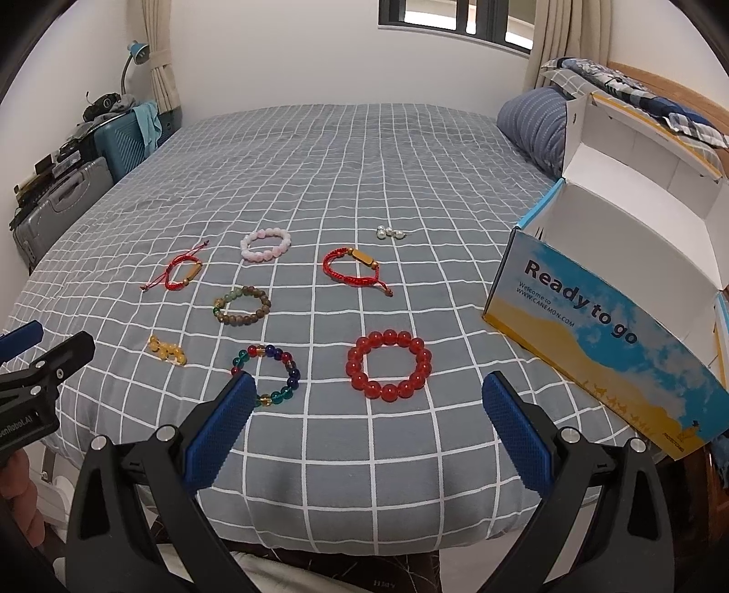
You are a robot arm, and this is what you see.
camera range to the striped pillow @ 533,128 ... 27 inches
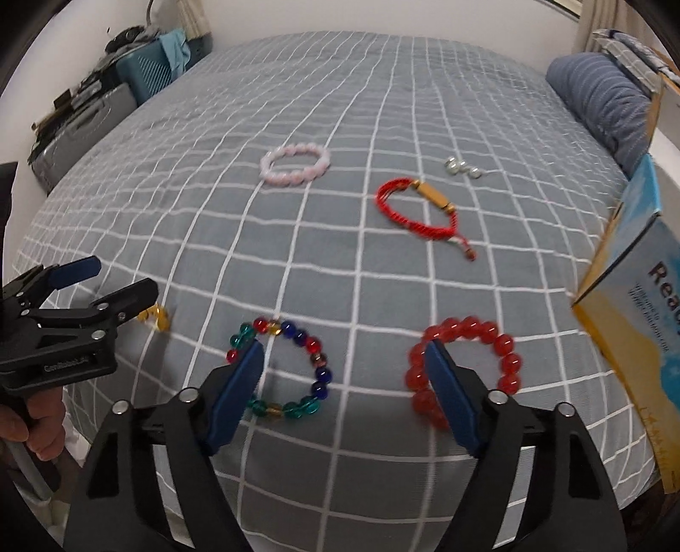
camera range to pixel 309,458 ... 4 inches
